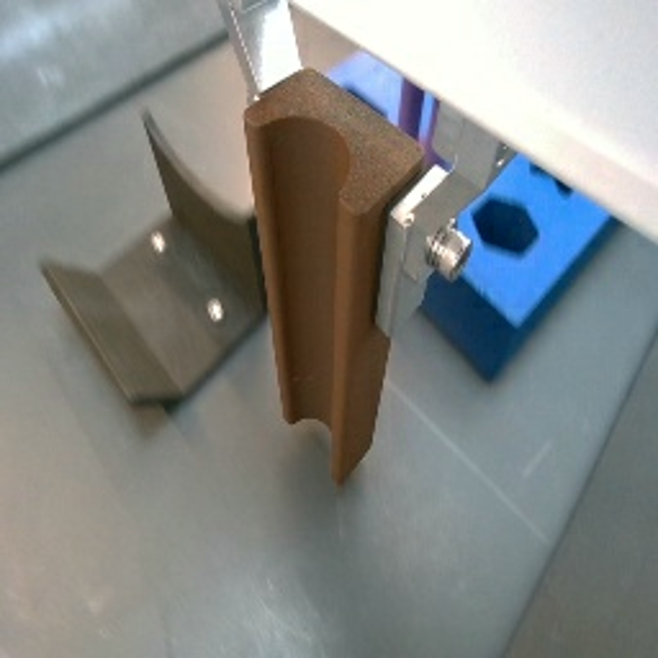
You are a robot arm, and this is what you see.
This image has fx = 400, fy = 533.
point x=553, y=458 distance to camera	9.5 inches
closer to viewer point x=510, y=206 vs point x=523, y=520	point x=523, y=520
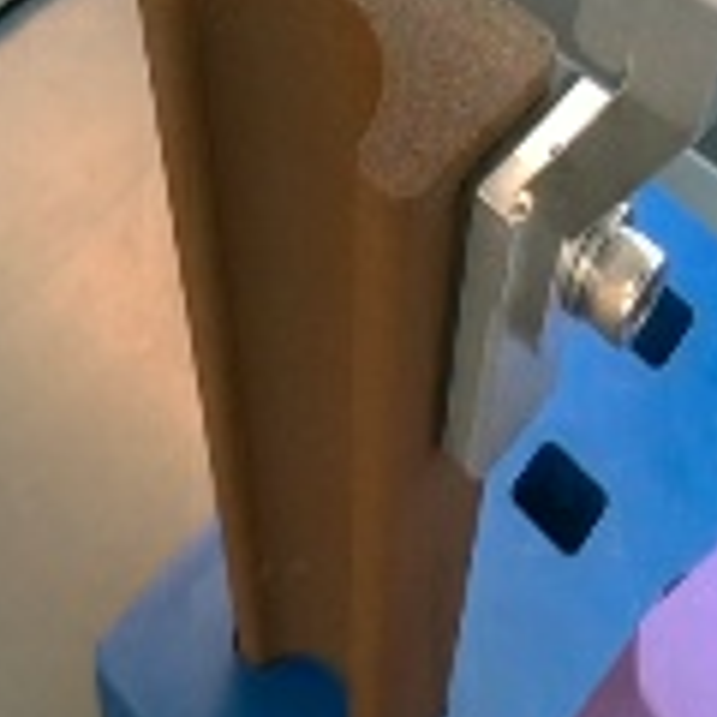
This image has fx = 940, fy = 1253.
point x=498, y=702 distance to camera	9.3 inches
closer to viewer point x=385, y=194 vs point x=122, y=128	point x=385, y=194
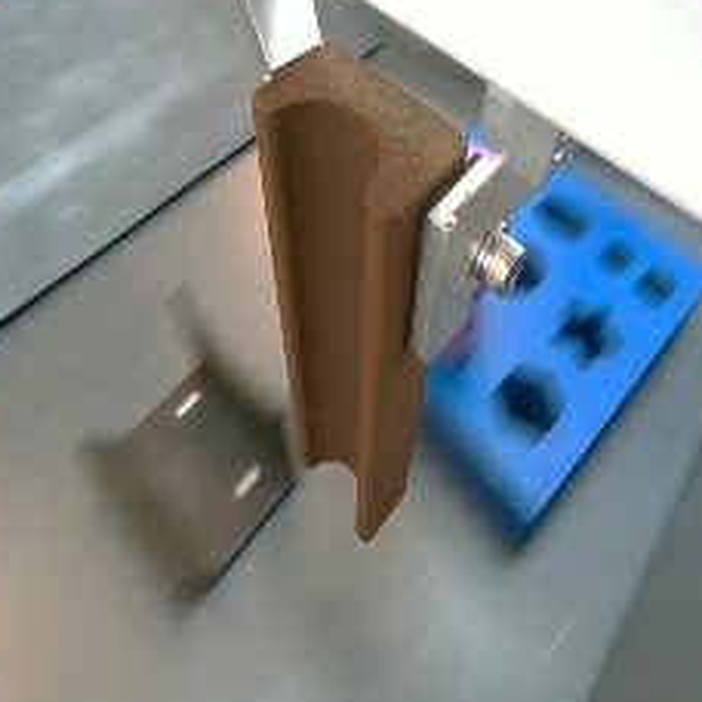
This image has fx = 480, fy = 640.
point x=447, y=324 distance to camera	5.0 inches
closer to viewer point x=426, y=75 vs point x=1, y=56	point x=1, y=56
